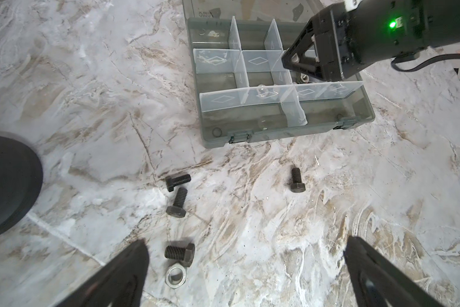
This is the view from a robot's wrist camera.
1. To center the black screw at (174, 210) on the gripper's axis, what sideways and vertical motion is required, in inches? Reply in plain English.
To center the black screw at (174, 210) on the tool axis, the gripper moves 3.6 in to the left and 4.2 in down.
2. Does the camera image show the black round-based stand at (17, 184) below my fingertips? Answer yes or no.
No.
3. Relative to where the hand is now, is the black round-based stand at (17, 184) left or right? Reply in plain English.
left
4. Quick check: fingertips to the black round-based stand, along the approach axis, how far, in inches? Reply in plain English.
4.7 in forward.
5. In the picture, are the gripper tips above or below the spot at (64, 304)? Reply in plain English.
The gripper tips appear above the spot at (64, 304) in the picture.
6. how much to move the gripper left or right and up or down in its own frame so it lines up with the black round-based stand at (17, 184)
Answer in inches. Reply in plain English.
Move the gripper 10.4 in to the left and 2.5 in down.
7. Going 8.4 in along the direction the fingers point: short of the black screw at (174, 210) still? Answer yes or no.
No.
